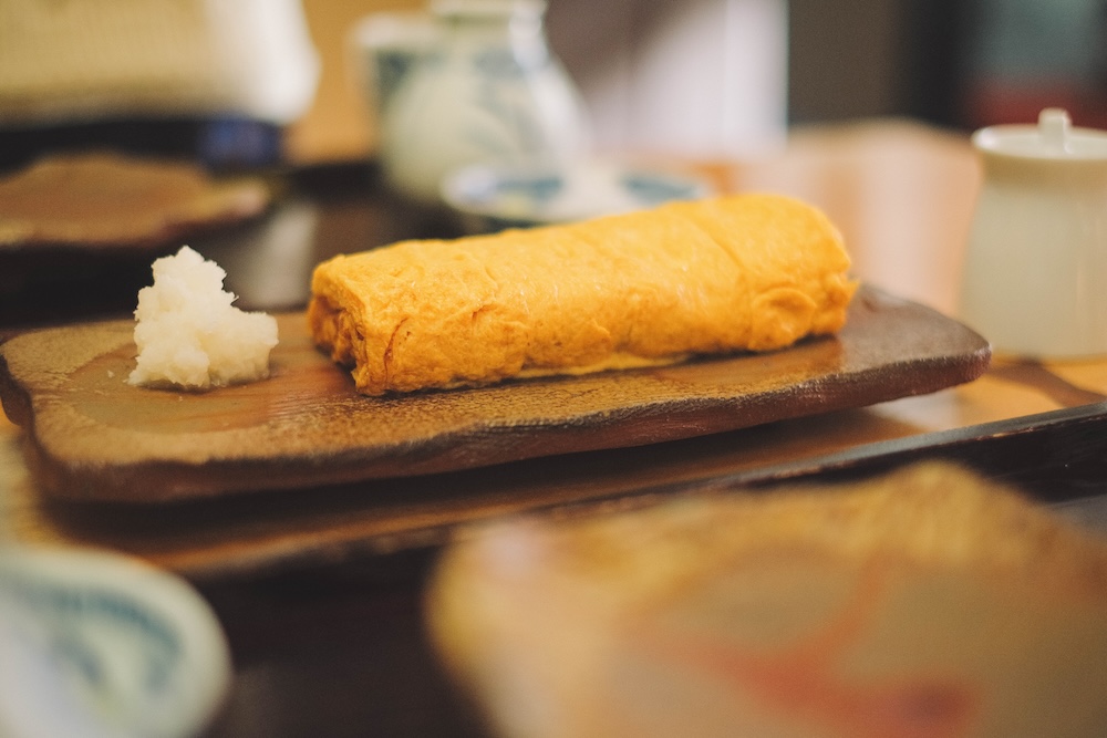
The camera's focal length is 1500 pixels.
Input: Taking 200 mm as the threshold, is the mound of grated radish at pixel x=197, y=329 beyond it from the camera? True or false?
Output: True
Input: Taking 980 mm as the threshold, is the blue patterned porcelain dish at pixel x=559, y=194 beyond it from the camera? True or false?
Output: False
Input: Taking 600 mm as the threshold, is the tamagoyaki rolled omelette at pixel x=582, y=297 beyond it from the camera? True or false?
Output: False
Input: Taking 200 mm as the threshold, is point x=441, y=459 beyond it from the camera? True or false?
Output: True
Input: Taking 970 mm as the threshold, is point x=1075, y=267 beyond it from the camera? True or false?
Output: False
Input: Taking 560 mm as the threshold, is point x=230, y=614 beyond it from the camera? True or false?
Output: False
